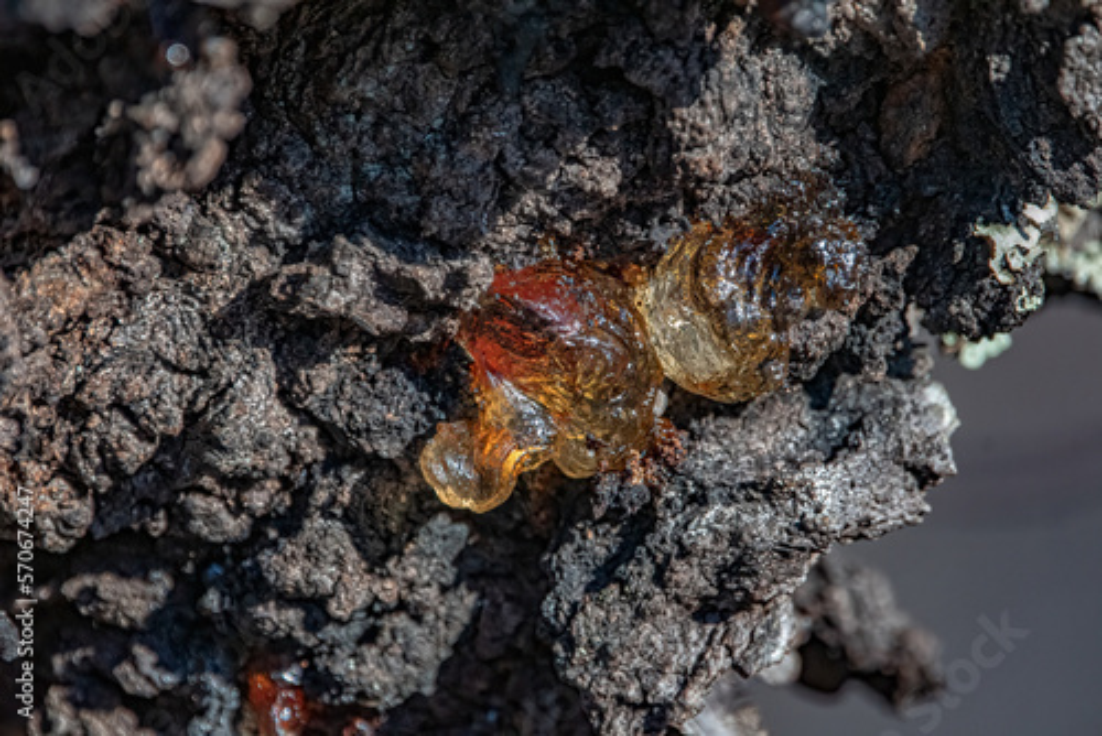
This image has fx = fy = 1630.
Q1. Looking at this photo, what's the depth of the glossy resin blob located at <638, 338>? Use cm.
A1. 14.7 cm.

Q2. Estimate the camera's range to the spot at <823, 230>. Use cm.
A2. 14.6 cm.

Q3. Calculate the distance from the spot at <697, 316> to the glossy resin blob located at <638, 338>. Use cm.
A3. 0.6 cm.

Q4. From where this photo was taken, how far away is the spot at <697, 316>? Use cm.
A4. 14.5 cm.

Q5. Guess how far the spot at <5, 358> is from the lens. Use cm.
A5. 13.5 cm.

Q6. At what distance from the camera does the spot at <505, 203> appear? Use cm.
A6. 14.2 cm.

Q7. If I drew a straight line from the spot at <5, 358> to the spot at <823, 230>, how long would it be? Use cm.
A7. 7.1 cm.

